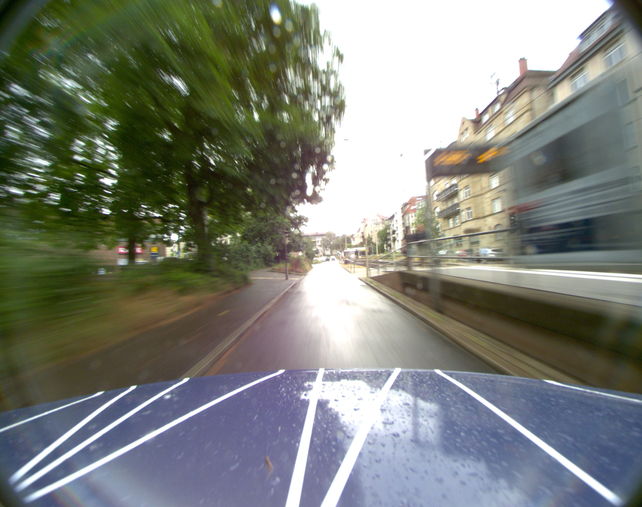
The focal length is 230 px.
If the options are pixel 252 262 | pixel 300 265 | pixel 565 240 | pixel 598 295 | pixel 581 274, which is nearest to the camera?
pixel 581 274

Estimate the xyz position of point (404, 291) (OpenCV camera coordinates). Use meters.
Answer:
(2.76, 1.20, 7.59)

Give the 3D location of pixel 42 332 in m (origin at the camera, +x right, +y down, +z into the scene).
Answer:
(-4.37, 1.20, 3.53)

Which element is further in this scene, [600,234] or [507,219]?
[507,219]

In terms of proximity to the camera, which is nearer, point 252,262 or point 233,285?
point 233,285

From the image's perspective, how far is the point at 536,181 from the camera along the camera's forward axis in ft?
9.01

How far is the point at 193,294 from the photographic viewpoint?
24.5 ft

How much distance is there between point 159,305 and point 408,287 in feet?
23.3

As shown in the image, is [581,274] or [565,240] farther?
[565,240]

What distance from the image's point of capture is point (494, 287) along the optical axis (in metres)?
3.89

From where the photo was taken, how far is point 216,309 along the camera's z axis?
7.12 meters

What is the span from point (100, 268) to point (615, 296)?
8436mm

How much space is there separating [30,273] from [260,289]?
7.88 metres

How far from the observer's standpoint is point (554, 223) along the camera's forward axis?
8.47 ft

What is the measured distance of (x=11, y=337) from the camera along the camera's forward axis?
3270mm

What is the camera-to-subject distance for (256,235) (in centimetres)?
2725

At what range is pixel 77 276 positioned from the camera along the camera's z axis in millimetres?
4372

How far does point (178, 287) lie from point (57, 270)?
3.26 meters

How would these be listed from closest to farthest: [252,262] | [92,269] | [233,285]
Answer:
[92,269] → [233,285] → [252,262]

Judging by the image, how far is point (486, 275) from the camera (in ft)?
17.4

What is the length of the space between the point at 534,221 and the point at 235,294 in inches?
373

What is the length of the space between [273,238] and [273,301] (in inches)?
773

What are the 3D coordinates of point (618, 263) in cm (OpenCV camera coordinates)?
(269, 7, 205)
